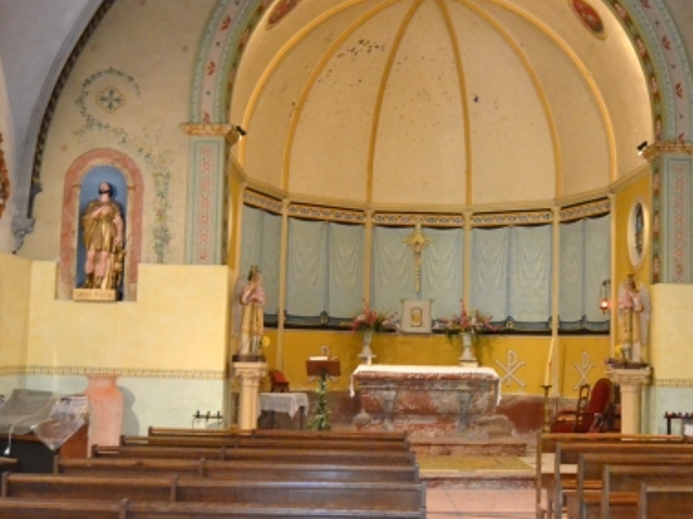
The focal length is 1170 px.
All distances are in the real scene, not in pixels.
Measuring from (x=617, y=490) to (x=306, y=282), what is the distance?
1139cm

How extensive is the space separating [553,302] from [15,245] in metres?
8.81

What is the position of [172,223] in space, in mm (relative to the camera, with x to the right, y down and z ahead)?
(-2099, -436, 14449)

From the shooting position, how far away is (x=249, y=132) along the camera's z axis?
17.5 m

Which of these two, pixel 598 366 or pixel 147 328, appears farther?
pixel 598 366

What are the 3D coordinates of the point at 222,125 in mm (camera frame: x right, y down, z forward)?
(-1512, -1645, 14471)

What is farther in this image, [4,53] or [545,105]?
[545,105]

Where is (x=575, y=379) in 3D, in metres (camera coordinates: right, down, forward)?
(3.65, 1.91, 18.57)

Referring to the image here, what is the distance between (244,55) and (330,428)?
217 inches

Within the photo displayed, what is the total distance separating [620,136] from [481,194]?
335cm

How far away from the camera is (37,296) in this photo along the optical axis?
14.2 m

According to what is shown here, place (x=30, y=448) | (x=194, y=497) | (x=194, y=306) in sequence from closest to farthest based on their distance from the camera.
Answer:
(x=194, y=497), (x=30, y=448), (x=194, y=306)

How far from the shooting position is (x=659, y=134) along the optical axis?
1489 cm

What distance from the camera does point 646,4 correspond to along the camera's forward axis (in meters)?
14.7

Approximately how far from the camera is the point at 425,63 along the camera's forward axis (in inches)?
763

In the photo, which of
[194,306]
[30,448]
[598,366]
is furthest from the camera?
[598,366]

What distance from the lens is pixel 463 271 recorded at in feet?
64.6

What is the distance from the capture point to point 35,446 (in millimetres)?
11403

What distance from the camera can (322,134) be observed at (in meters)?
19.3

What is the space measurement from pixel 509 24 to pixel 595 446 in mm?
10175

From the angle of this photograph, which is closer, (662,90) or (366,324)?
(662,90)

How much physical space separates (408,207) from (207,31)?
20.8 feet

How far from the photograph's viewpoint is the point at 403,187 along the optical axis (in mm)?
19931
